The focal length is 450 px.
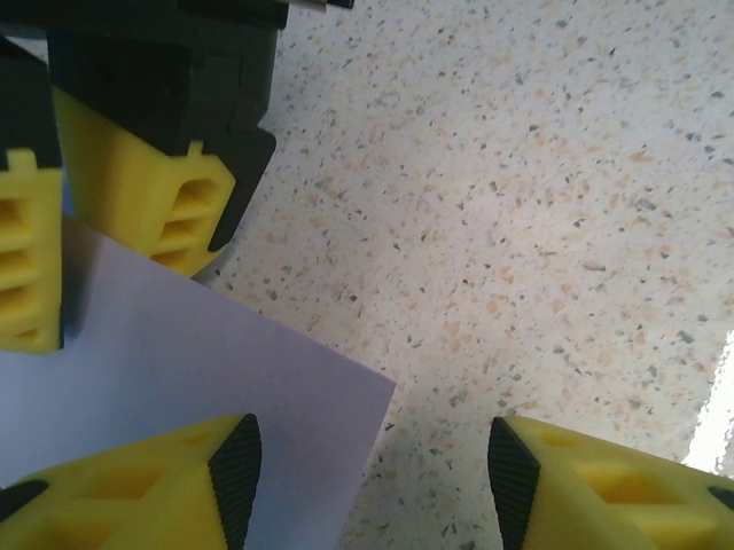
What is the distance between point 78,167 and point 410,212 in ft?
0.31

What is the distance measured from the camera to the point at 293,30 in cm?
18.7

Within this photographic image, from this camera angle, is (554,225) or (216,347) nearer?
(216,347)

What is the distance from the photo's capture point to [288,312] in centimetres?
14.6

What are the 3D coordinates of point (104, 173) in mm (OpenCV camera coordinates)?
(-60, -23, 101)

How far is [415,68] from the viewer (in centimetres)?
16.9

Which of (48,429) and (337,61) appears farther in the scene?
(337,61)

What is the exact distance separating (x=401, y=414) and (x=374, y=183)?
0.08 metres

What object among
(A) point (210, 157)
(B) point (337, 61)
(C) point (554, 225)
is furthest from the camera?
(B) point (337, 61)

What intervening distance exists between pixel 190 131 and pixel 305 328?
0.07m

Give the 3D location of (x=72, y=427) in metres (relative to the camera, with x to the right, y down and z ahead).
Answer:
(-0.075, 0.039, 0.113)

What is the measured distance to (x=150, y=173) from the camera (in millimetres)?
91

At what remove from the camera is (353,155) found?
0.529 ft

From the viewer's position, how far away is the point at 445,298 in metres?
0.14

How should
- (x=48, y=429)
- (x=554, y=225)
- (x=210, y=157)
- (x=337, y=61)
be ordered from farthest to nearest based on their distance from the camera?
1. (x=337, y=61)
2. (x=554, y=225)
3. (x=48, y=429)
4. (x=210, y=157)

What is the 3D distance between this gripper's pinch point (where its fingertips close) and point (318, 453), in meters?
0.02

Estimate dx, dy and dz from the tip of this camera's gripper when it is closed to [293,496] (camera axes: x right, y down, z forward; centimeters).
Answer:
(-1.9, 1.9, 1.3)

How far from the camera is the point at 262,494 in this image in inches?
4.19

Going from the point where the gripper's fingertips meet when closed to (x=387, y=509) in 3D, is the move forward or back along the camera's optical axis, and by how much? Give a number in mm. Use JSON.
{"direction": "forward", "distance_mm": 29}

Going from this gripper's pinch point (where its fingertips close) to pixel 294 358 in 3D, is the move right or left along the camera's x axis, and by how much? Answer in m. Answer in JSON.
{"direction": "left", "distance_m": 0.019}

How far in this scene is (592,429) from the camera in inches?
4.71

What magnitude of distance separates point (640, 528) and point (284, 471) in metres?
0.07

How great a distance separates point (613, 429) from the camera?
11.9cm

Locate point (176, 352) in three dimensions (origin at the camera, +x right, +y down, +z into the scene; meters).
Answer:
(-0.046, 0.019, 0.108)

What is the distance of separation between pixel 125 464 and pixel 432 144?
13.1cm

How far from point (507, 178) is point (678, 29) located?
0.08 m

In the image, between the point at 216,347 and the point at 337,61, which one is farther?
the point at 337,61
